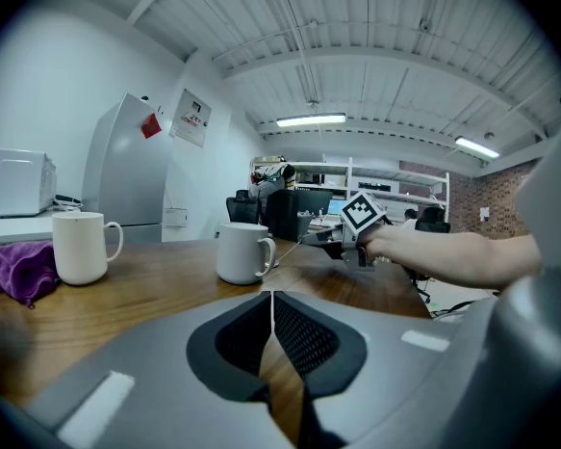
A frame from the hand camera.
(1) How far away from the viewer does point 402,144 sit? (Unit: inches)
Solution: ~96.3 inches
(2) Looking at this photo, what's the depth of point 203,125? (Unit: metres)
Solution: ~1.492 metres
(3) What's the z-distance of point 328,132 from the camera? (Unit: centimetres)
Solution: ~293.3 centimetres
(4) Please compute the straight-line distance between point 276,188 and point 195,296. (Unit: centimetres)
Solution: ~98.6 centimetres
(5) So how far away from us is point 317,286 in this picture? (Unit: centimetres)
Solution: ~25.2 centimetres
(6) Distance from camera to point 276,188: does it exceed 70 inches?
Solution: no
